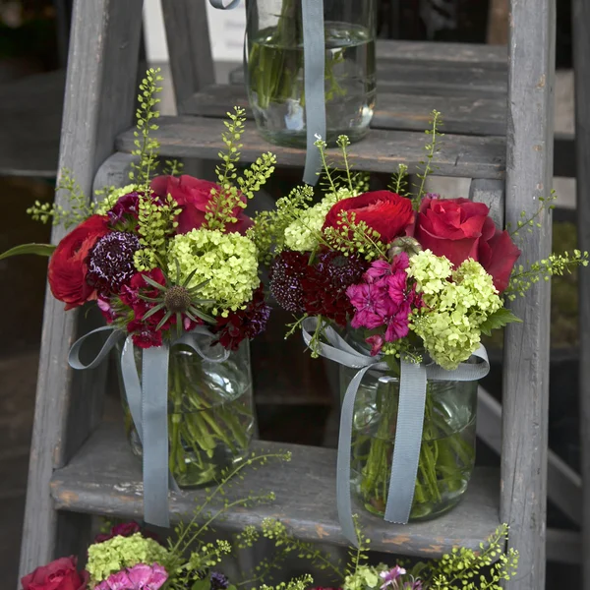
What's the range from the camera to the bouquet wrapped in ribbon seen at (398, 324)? 38.5 in
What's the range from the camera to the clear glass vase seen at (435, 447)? 42.1 in
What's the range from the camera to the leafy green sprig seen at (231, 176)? 41.0 in
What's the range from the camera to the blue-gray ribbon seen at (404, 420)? 40.1 in
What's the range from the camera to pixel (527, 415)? 41.7 in
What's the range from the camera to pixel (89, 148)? 43.9 in
